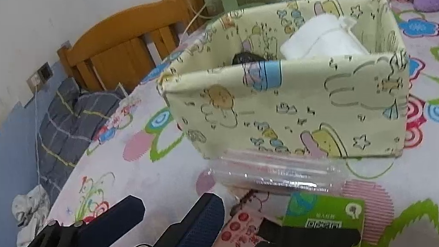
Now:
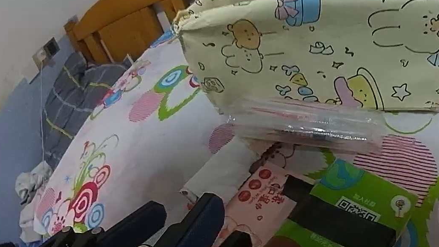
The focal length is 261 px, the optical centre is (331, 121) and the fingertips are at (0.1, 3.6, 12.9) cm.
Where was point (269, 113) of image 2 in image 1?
[244, 166]
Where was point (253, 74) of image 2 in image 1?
[230, 129]
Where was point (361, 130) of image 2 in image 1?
[323, 180]
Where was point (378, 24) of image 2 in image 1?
[334, 87]
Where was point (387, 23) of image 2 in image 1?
[342, 86]
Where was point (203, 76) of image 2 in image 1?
[187, 128]
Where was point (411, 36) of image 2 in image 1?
[365, 95]
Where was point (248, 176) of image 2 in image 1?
[229, 219]
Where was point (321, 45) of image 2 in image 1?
[285, 106]
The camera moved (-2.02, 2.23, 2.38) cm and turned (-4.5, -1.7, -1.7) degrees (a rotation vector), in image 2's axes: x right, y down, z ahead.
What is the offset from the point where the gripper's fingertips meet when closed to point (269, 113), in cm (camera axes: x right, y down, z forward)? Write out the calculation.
Match in image 1: (244, 166)
Lens distortion: too large to triangulate
Depth by eye ~ 16.5 cm
Right of the camera = (x - centre x) * depth / focal length = (269 - 331) * 16.5 / 261 = -3.9 cm
Down from the camera = (y - centre y) * depth / focal length = (113 - 121) * 16.5 / 261 = -0.5 cm
From the fingertips = (right, down, depth) - fingertips = (-3.9, -0.5, 16.5) - (0.1, 3.6, 12.9) = (-4.0, -4.1, 3.6) cm
If I closed now, would that point be between the fingertips? no
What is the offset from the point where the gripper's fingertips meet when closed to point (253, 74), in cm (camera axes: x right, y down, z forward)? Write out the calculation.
Match in image 1: (230, 129)
Lens distortion: small
With the camera's turn undone = (230, 129) rotated by (4.5, 1.7, 1.7) degrees = (239, 106)
Disparity in y = 106 - 74 = 32 px
Pixels from centre = 106 - 121 = -15 px
Depth = (focal length * move down - pixels from centre * move ahead) / disparity = (261 * 2.23 - (-15) * 2.38) / 32 = (582.03 - (-35.7)) / 32 = 617.73 / 32 = 19.3 cm
Right of the camera ~ -6.0 cm
Down from the camera ~ -3.6 cm
From the fingertips = (right, down, depth) - fingertips = (-6.0, -3.6, 19.3) - (0.1, 3.6, 12.9) = (-6.1, -7.2, 6.4) cm
If I closed now, would that point be between the fingertips? no
